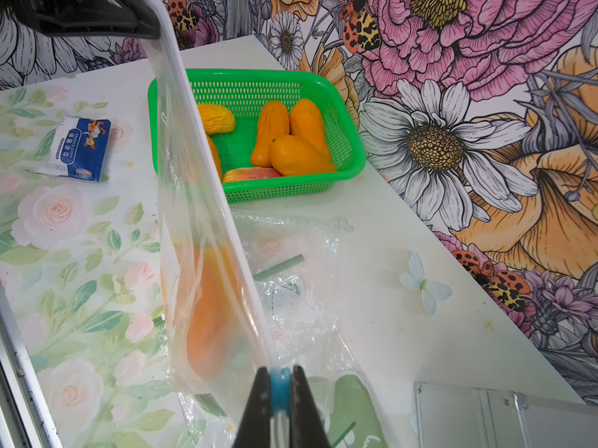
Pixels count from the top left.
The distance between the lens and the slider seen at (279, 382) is 8.4cm.
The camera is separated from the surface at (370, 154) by 63.0cm.
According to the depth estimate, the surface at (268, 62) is 69.6cm from the camera.
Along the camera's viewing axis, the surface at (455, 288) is 54.0cm out.
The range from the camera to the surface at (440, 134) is 49.4cm.
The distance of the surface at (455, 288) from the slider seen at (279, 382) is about 56.6cm.
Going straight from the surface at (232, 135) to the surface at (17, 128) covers 38.8cm.
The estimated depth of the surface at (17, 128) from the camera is 42.6cm.
